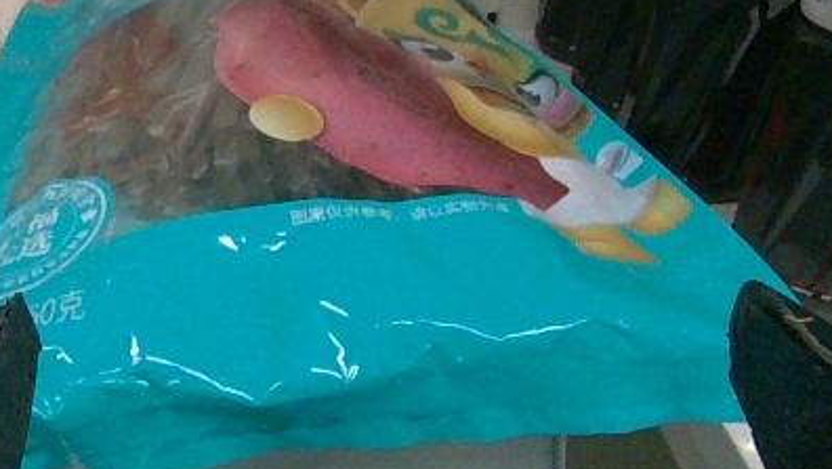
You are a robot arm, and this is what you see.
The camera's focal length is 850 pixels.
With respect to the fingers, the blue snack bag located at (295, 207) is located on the left.
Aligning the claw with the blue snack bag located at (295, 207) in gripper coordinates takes 1.1 cm to the left and 4.0 cm down.
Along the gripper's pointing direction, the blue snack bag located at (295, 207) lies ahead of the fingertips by 8.7 cm.
